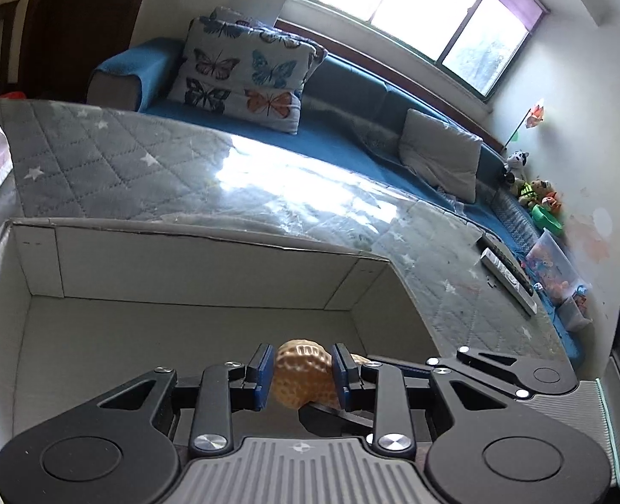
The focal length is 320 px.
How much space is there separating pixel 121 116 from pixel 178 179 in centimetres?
17.4

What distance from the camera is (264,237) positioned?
0.676 feet

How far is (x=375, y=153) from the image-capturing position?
1.658m

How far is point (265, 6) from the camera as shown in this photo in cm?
133.1

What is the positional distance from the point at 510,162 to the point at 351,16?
166.4 centimetres

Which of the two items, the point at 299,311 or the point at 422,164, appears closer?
the point at 299,311

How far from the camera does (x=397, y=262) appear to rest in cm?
38.3

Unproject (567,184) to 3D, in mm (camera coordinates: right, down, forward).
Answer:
(1841, -525, 1677)

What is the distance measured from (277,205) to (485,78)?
3.109 m

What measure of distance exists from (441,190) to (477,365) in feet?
5.815

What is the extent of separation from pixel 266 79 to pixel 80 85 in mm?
1287

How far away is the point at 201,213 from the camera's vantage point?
0.967 ft

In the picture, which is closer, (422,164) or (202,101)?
(202,101)

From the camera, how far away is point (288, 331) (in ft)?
0.800

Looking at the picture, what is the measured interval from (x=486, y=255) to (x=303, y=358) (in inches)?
19.26

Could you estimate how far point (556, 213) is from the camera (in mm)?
1751

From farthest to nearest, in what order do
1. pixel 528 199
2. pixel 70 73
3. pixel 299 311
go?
pixel 528 199 > pixel 70 73 > pixel 299 311

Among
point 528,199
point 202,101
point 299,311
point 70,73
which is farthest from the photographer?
point 528,199

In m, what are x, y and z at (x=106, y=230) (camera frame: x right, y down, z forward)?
(-0.114, -0.014, 0.151)

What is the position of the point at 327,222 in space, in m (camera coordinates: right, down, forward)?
(0.021, -0.035, 0.377)

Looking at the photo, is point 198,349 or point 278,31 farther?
point 278,31

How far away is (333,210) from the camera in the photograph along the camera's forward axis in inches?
15.78

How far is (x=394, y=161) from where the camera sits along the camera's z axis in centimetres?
172.2
